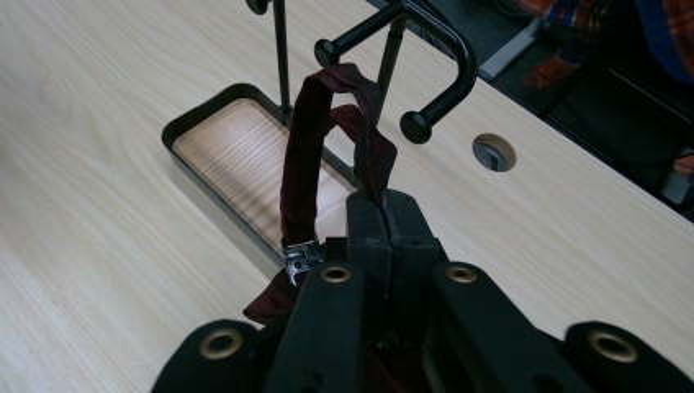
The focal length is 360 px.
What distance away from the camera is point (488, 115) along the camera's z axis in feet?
1.327

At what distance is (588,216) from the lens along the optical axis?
1.180 ft

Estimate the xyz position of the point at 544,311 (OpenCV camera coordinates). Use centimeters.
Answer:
(17.1, 10.0, 30.6)

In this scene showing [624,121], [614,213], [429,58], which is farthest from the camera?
[624,121]

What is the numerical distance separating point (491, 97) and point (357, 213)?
0.385 m

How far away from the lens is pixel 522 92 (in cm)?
136.2

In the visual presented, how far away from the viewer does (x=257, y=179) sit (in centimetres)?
31.4

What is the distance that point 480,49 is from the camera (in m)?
1.456

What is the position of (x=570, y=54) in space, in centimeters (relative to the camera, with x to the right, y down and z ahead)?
(66.5, -41.9, 104.8)

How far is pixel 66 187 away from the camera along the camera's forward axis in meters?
0.296

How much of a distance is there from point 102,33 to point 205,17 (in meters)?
0.108

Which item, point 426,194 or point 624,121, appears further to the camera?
point 624,121

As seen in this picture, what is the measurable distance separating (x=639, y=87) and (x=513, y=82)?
57.1cm

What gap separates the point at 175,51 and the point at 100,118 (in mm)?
107

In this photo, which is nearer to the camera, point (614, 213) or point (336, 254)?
point (336, 254)

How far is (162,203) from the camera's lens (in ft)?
0.989

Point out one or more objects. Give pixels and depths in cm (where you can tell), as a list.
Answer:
- silver buckle (301, 252)
- dark red strap (298, 164)
- knobbed hook (328, 54): 14.1 cm

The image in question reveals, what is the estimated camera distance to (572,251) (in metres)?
0.338
